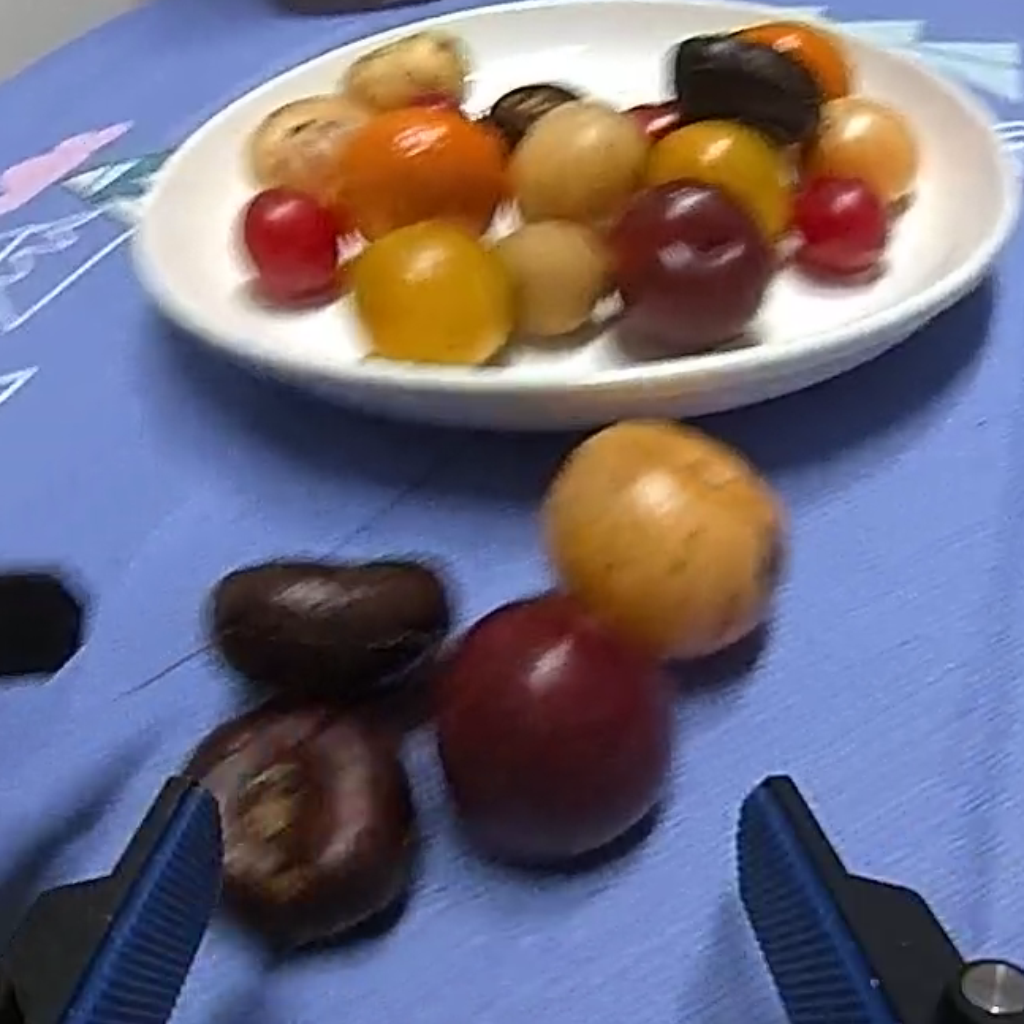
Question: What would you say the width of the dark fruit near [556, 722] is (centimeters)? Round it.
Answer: 3 cm

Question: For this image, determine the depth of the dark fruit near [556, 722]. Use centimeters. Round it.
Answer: 14 cm

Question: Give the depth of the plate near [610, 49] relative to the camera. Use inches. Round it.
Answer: 14 in

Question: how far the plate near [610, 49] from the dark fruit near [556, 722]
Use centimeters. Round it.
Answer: 31 cm

